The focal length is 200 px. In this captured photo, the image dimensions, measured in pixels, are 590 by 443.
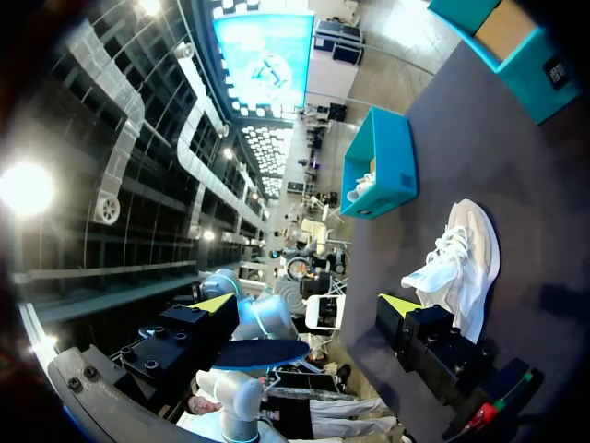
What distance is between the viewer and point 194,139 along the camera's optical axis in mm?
4679

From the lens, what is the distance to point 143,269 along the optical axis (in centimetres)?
354.5

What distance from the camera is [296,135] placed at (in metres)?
6.592

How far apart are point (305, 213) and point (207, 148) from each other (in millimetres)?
4008

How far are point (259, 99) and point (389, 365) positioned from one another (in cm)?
206.0

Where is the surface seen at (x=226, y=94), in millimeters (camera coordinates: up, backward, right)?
(4356, -4887, -2690)

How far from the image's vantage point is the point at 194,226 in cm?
554.6

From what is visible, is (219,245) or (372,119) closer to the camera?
(372,119)

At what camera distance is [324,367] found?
9.269 feet

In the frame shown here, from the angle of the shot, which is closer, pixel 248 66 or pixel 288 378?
pixel 248 66

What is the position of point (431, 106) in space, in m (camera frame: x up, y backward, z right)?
(0.351, -0.399, 0.361)

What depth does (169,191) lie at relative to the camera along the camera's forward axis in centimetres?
423.0

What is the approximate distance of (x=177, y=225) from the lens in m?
4.843

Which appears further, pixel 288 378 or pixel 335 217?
pixel 335 217

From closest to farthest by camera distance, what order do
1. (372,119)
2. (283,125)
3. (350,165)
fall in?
(372,119) < (350,165) < (283,125)

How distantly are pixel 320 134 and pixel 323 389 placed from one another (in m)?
7.248

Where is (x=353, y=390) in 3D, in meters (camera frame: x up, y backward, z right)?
(-2.320, -1.967, 0.644)

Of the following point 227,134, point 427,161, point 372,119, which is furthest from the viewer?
point 227,134

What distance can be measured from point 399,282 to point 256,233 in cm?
713.4

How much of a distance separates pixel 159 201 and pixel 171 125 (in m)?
2.024

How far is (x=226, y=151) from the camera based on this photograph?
6452mm

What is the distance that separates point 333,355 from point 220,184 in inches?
245.50

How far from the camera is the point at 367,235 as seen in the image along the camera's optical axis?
0.847 m
